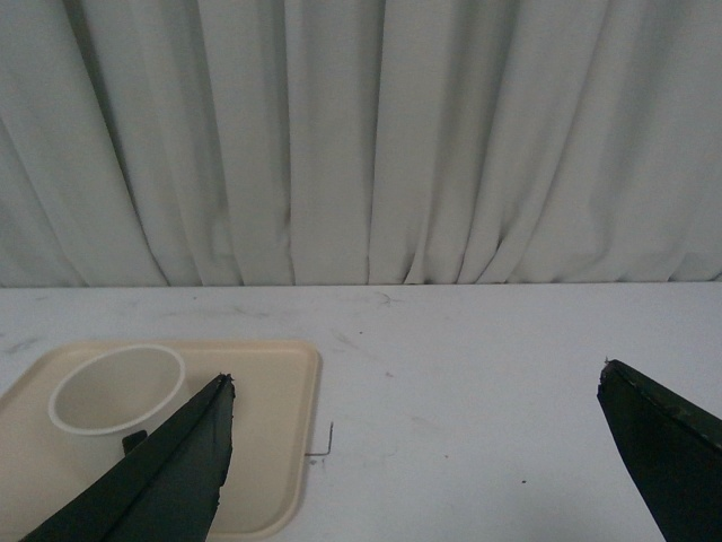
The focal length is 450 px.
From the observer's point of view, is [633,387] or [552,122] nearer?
[633,387]

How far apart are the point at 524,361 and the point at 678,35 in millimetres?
356

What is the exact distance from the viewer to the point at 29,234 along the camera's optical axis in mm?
551

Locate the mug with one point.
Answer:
(113,402)

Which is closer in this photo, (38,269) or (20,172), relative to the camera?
(20,172)

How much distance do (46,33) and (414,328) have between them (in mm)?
474

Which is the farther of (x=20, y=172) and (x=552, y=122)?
(x=20, y=172)

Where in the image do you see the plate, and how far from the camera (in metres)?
(270, 452), 0.389 metres

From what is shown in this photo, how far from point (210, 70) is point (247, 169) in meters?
0.10

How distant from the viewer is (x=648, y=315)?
558 mm

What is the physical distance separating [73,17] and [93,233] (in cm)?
23.6

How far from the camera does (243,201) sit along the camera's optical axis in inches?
19.95

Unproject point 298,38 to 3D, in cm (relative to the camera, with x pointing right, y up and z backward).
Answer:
(-5.9, 22.1, -41.5)

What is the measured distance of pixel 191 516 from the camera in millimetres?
83

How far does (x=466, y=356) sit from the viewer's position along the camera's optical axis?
0.50 m

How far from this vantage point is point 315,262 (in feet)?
1.90

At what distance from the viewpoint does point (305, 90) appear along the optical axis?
443 millimetres

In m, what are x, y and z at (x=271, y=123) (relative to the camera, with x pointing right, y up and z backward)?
(-0.093, 0.157, -0.461)

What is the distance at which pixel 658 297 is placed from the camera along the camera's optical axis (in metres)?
0.59
